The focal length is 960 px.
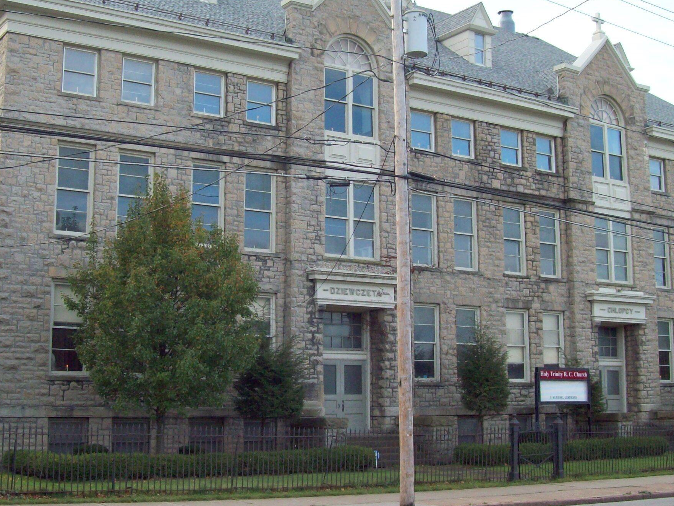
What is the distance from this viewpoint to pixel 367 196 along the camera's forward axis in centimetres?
3015

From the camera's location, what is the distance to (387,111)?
99.1 ft

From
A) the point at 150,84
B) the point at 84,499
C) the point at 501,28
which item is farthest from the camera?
the point at 501,28

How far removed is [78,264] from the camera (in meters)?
23.8

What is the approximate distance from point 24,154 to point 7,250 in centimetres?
253

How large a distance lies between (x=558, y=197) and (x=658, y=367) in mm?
7903

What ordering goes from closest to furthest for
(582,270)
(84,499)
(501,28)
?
(84,499) < (582,270) < (501,28)

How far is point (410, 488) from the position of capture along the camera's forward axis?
18180 mm

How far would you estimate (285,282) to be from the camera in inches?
1097

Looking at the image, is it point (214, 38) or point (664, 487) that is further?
point (214, 38)

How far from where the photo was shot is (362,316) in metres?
30.1

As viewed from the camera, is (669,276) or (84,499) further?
(669,276)

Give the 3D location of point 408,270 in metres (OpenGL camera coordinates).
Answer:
(1.39, -0.34, -18.68)

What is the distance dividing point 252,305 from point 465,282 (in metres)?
8.62

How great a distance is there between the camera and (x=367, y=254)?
97.6 ft

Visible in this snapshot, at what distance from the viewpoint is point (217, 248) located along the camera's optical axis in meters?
22.8

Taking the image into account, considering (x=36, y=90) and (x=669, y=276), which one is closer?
(x=36, y=90)

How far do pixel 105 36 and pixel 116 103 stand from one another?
6.11 ft

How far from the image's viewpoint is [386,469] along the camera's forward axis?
23981mm

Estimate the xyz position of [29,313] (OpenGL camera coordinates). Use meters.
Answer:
(-7.78, -1.52, -24.14)

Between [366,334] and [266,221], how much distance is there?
4964 millimetres

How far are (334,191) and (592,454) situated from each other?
35.9 ft

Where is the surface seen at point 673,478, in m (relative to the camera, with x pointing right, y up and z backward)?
(8.70, -5.82, -25.11)
